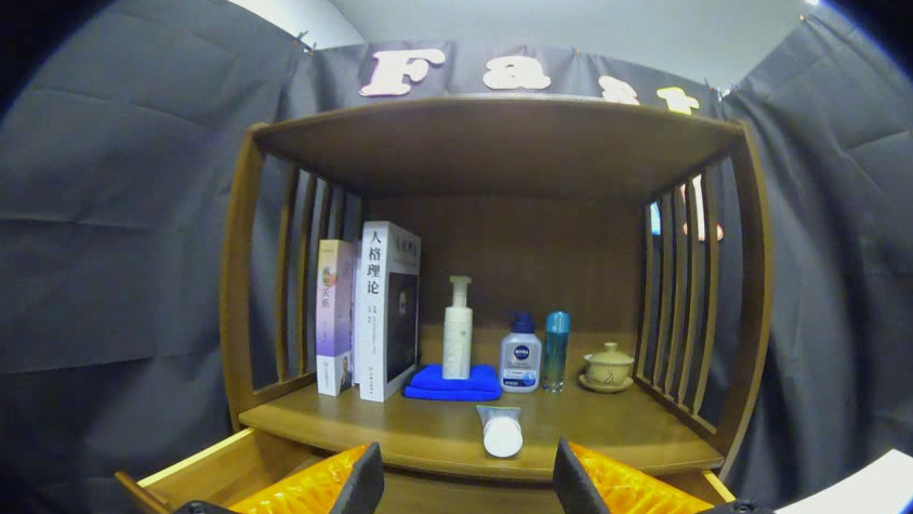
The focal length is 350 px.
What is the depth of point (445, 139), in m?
0.372
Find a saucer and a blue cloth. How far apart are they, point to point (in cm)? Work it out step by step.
Saucer: pixel (592, 385), depth ≈ 51.4 cm
Blue cloth: pixel (434, 389), depth ≈ 47.1 cm
Offset in the image plane ≈ 23.6 cm
Depth offset = 51.4 - 47.1 = 4.3 cm
Distance = sqrt(offset in the image plane^2 + depth offset^2) = sqrt(23.6^2 + 4.3^2) = 24.0 cm
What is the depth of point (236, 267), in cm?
31.7
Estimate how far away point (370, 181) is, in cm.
52.2
